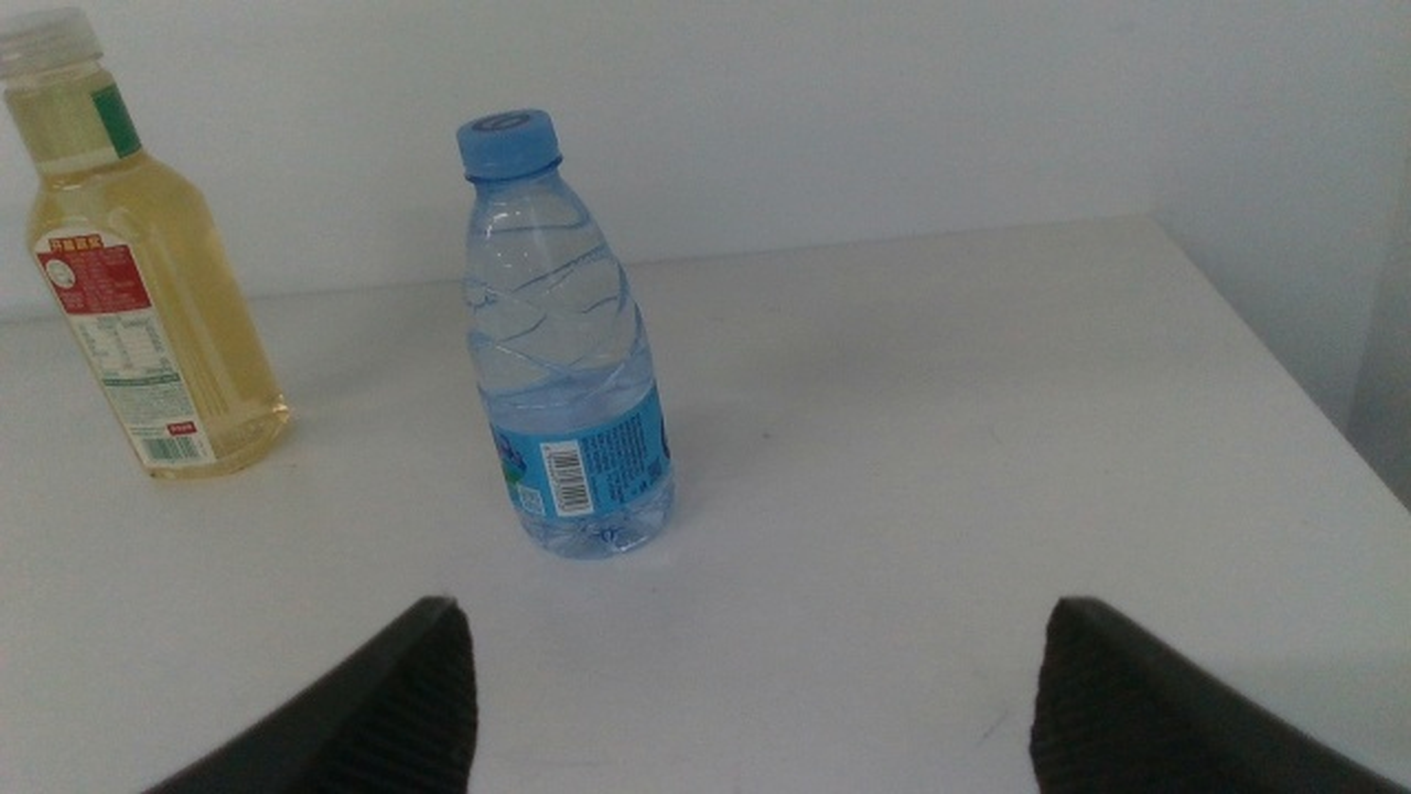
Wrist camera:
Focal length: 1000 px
> How far away does the blue cap near <508, 142> sit from the point where this was shot, in centimeters? Return JSON.
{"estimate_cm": 31.4}
> Grasp planning: width of the blue cap near <508, 142>, in centimeters? Return JSON.
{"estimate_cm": 2.9}
> Report the depth value at the bottle near <124, 241>. (in centimeters) Return JSON.
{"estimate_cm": 41.7}
